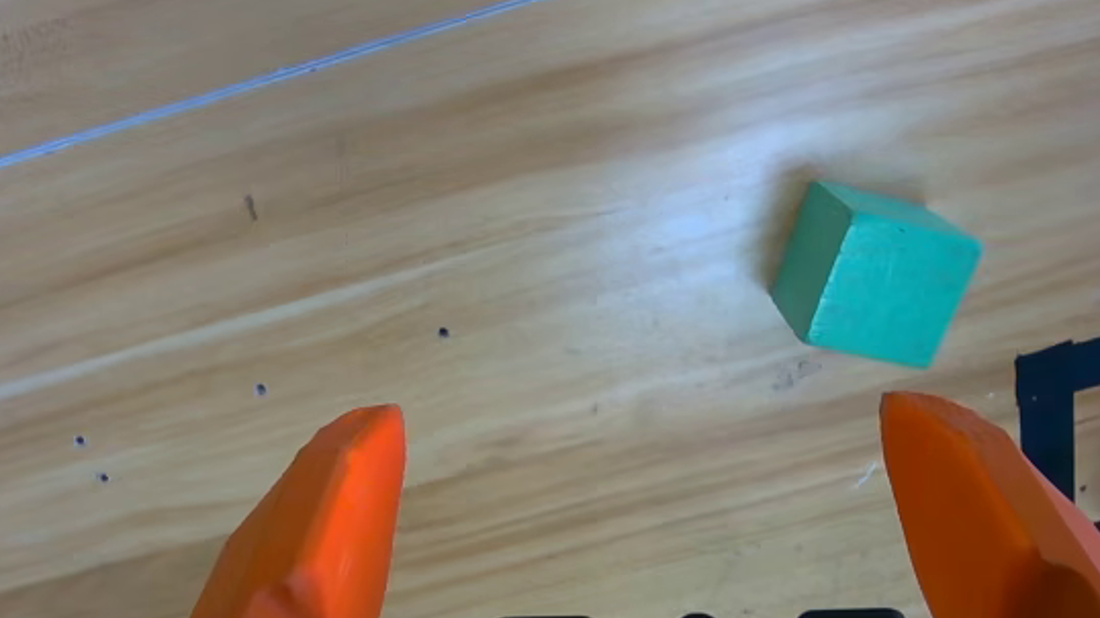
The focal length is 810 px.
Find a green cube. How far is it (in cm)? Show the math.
Pixel: (876, 271)
Opposite edges: (788, 249), (957, 306)
Apparent size = sqrt((957 - 788)^2 + (306 - 249)^2) = 178 px
Physical size: about 5.2 cm
Depth = focal length * physical size / apparent size = 810 * 5.2 / 178 = 23.7 cm
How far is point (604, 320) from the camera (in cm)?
26.9
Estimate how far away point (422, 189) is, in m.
0.248
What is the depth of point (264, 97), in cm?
23.4
